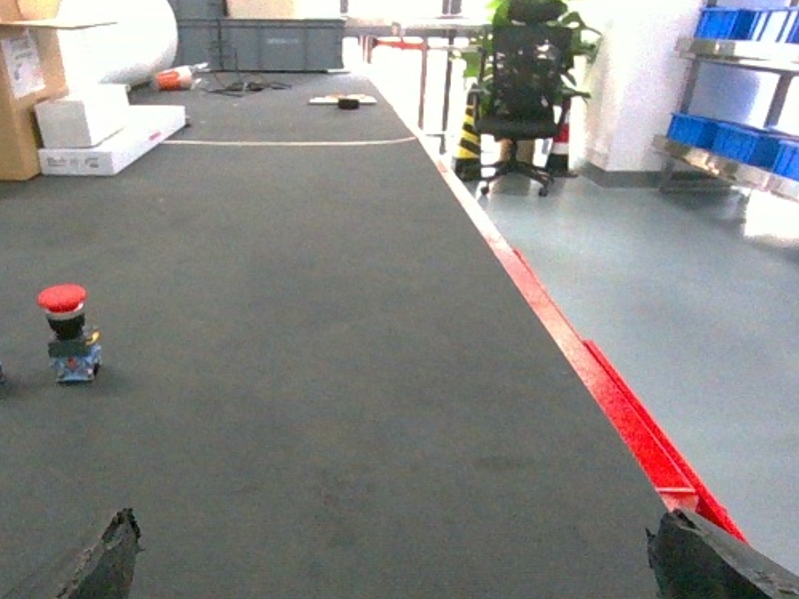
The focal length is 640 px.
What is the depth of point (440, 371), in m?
0.584
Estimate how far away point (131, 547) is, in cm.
10.3
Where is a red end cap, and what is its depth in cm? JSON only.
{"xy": [59, 299], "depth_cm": 51.8}
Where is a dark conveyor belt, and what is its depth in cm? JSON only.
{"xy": [393, 510], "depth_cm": 42.3}
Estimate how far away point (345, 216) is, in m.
0.988
